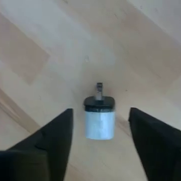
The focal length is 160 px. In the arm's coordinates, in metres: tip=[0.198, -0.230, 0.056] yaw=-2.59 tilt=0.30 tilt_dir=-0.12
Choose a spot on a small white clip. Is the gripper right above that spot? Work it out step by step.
Small white clip: at (99, 119)
Where the gripper would land: (112, 102)
Offset right in the image ≈ -0.010 m
Offset up in the image ≈ -0.013 m
Image right, in the arm's axes = (cos(yaw), sin(yaw)) = (cos(-2.59), sin(-2.59)) = (-0.852, -0.524)
Image up, in the arm's axes = (-sin(yaw), cos(yaw)) = (0.524, -0.852)
Move = offset right × image right + offset up × image up = -0.010 × (-0.852, -0.524) + (-0.013) × (0.524, -0.852) = (0.002, 0.016) m
Goal = tip + move = (0.198, -0.230) + (0.002, 0.016) = (0.200, -0.214) m
Distance to move = √(0.002² + 0.016²) = 0.016 m
Lined up (within 0.02 m)? 0.016 < 0.02, so yes
